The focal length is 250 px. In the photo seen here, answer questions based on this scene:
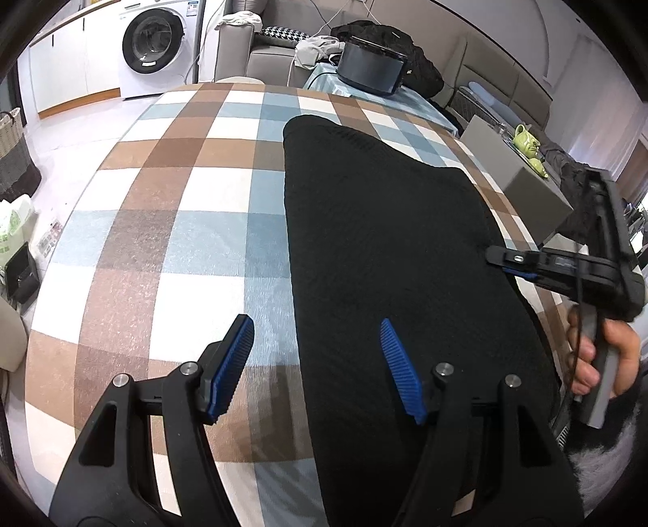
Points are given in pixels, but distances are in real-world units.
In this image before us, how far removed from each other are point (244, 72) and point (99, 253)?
64.58 inches

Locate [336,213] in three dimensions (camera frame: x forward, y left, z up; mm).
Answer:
(231, -20, 40)

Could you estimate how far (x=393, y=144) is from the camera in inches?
16.37

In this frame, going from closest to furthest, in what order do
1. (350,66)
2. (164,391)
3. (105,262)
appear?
(164,391) → (105,262) → (350,66)

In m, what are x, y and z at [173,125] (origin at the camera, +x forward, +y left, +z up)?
(0.306, 0.220, 0.204)

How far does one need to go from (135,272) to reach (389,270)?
22.1cm

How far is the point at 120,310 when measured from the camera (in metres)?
0.152

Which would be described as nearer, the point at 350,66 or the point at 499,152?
the point at 499,152

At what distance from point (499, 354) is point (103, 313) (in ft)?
1.194

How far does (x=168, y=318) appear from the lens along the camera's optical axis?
162 millimetres

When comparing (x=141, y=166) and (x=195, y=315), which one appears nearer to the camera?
(x=195, y=315)

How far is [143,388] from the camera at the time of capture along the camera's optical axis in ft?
0.209

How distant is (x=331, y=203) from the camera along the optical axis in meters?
0.237

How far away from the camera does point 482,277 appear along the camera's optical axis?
9.43 inches

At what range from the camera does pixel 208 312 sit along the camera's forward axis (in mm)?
175

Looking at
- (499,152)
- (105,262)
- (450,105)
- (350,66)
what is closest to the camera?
(105,262)

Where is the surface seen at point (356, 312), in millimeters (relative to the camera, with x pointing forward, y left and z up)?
(181, -31, -41)

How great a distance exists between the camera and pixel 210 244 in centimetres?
20.9

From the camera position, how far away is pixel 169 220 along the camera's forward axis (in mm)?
211

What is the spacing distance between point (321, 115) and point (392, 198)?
0.257 m

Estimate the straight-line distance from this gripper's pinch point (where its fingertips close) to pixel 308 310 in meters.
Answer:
0.042

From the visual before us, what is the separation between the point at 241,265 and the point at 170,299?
6.7 cm

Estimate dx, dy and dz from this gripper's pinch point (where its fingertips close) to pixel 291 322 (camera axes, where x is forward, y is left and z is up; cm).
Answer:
(5.7, 1.7, -1.5)

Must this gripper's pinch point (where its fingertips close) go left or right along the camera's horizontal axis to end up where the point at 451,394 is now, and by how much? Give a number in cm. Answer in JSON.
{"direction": "right", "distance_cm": 4.4}

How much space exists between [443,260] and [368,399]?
0.538 ft

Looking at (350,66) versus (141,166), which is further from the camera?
(350,66)

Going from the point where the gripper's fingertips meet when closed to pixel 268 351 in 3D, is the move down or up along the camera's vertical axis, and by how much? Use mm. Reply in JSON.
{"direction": "down", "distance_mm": 33}
